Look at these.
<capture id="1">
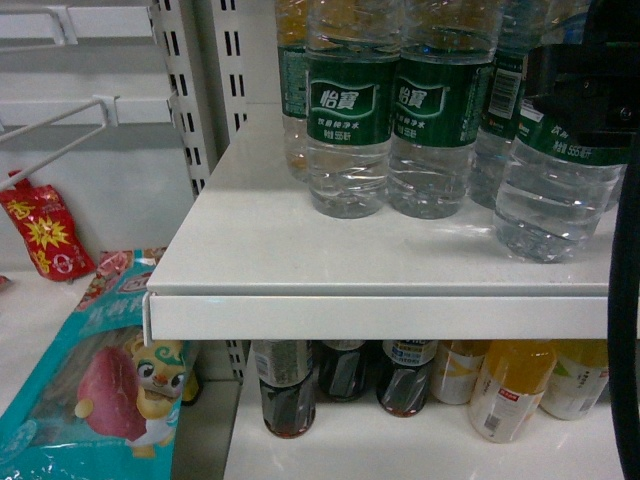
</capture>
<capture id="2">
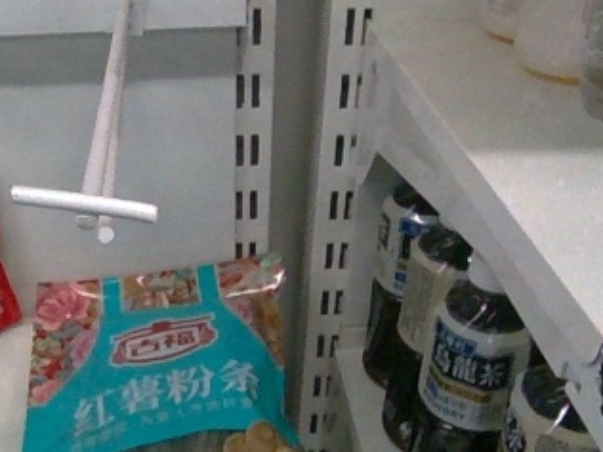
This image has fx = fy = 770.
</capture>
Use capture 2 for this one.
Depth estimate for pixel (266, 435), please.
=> Approximately 467 millimeters
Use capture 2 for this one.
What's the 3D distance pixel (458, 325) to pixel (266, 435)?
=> Approximately 132 millimeters
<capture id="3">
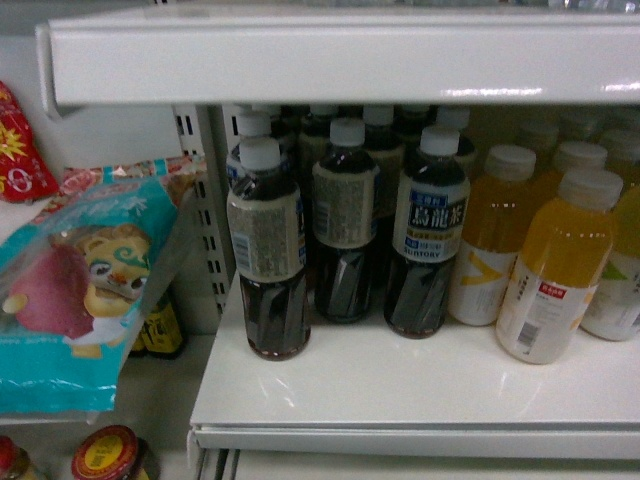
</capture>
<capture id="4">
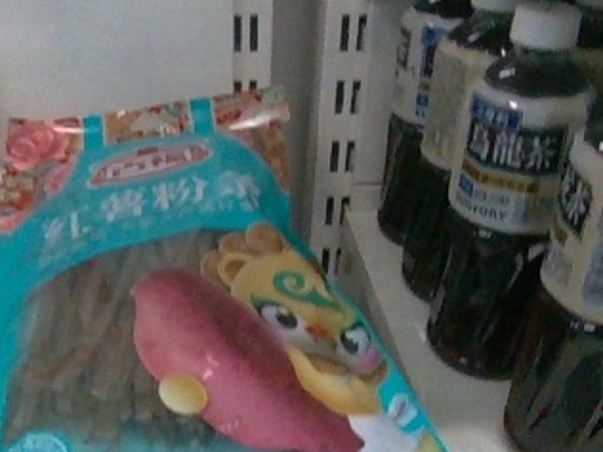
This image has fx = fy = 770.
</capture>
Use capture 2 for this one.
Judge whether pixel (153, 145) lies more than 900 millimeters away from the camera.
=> No
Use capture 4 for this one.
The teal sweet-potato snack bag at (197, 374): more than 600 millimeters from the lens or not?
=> No
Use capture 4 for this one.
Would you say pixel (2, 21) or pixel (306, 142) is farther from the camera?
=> Pixel (306, 142)
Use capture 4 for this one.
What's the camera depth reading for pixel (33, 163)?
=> Approximately 513 millimeters
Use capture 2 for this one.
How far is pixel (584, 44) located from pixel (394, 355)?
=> Approximately 278 millimeters
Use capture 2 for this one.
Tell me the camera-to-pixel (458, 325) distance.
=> Approximately 459 millimeters
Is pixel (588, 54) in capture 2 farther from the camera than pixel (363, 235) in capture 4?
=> No
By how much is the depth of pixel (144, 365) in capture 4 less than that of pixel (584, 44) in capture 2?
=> 92 millimeters
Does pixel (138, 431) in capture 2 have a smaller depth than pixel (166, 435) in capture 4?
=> No
